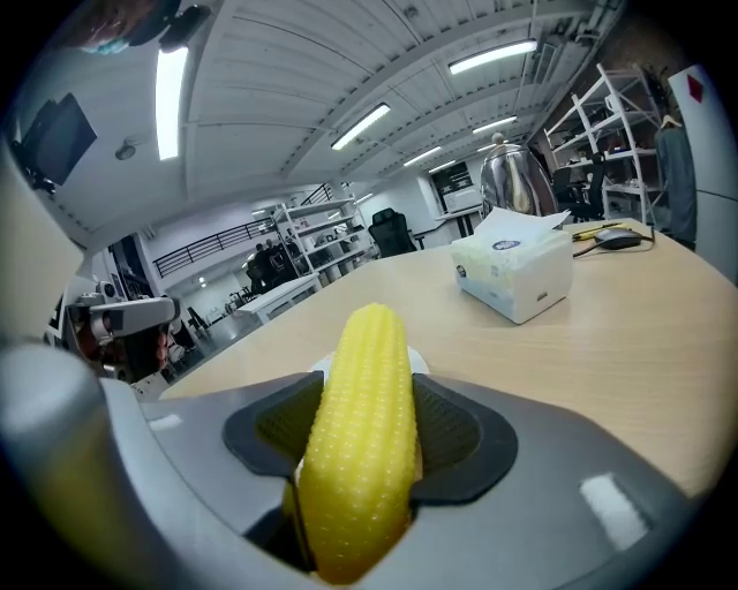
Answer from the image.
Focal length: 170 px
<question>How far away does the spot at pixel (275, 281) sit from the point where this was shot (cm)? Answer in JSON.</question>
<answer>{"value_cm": 372.6}</answer>
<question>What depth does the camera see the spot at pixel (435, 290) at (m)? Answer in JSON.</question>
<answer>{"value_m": 0.320}</answer>
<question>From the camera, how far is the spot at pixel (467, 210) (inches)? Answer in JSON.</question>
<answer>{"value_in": 71.3}</answer>
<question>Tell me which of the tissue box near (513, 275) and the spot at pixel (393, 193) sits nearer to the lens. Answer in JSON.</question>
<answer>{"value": "tissue box near (513, 275)"}</answer>
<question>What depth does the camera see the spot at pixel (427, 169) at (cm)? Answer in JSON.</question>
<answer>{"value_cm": 522.9}</answer>
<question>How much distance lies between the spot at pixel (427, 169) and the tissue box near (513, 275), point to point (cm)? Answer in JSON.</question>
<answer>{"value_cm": 691.4}</answer>
